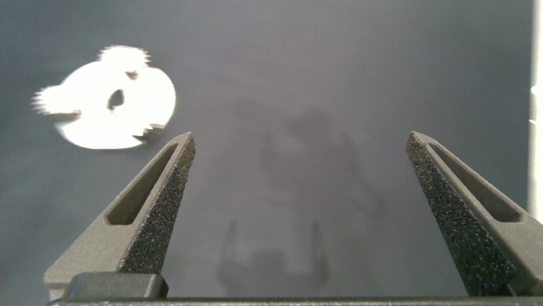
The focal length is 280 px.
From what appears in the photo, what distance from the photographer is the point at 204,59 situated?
42.6 centimetres

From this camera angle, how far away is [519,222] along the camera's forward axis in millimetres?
76

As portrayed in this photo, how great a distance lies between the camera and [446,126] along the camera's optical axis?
1.330ft

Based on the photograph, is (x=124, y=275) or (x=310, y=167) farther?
(x=310, y=167)

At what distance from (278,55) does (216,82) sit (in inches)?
4.17

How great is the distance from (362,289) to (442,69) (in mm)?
355

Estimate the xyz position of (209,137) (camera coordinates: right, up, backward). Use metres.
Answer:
(-0.092, 0.023, -0.388)

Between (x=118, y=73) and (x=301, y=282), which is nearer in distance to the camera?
(x=301, y=282)

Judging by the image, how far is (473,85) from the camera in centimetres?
42.9

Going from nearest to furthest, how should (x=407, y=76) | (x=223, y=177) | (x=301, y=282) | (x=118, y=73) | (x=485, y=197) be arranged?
(x=485, y=197), (x=301, y=282), (x=223, y=177), (x=118, y=73), (x=407, y=76)

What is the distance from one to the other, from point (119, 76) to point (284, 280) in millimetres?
366

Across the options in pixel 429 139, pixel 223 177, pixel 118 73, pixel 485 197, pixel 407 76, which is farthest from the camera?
pixel 407 76

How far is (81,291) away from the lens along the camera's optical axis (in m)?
0.062

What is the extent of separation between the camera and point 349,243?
13.81 inches

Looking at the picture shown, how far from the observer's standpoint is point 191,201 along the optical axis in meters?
0.360

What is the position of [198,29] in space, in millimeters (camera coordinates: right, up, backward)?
(-125, 200, -444)

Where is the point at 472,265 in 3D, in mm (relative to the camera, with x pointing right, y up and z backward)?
(59, -34, -82)

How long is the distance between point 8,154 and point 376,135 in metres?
0.511

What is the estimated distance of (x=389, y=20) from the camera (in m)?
0.463

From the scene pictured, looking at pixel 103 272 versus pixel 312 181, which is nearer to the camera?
pixel 103 272

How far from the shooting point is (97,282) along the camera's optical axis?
0.208 feet

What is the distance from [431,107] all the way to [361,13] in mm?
198

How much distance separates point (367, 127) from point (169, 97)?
29.0 cm
